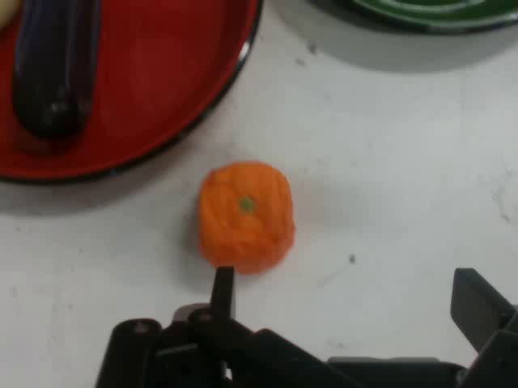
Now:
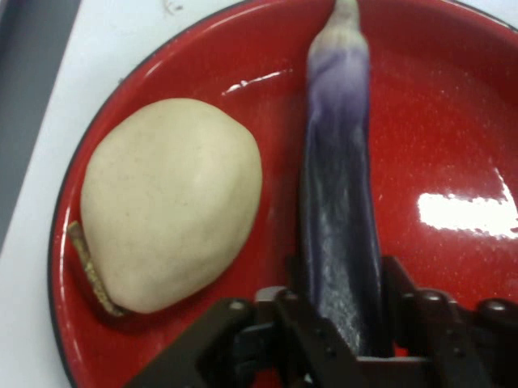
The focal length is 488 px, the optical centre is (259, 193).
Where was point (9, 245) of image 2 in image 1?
out of view
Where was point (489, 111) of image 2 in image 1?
out of view
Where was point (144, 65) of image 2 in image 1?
out of view
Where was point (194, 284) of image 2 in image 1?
out of view
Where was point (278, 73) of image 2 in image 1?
out of view
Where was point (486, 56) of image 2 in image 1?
out of view
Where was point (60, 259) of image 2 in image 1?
out of view
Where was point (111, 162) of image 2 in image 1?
out of view
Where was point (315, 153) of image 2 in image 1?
out of view
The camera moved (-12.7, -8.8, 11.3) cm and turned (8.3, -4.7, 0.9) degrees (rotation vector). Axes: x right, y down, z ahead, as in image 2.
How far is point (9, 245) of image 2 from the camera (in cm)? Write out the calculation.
Match in image 1: out of view, so can't triangulate
Depth by eye ≈ 25.3 cm
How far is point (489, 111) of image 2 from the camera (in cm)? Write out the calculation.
Match in image 1: out of view, so can't triangulate
Depth by eye ≈ 23.8 cm
